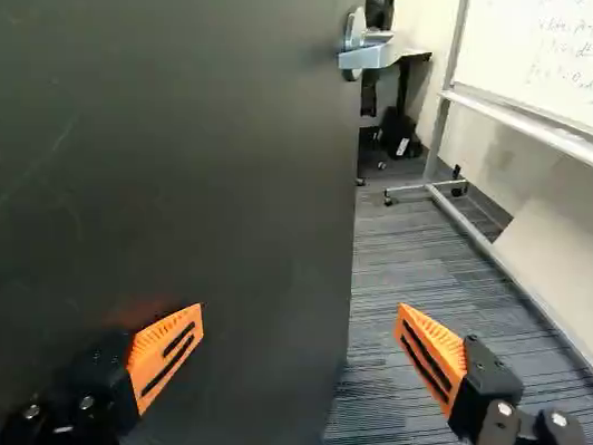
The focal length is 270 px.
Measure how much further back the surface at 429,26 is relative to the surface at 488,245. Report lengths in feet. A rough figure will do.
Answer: 3 ft
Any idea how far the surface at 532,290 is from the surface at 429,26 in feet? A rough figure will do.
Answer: 7 ft
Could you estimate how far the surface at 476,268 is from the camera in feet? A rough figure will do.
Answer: 4 ft
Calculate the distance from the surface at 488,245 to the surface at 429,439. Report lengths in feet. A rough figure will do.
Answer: 3 ft
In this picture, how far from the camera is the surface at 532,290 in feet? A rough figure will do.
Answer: 4 ft
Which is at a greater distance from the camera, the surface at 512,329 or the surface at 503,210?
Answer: The surface at 503,210
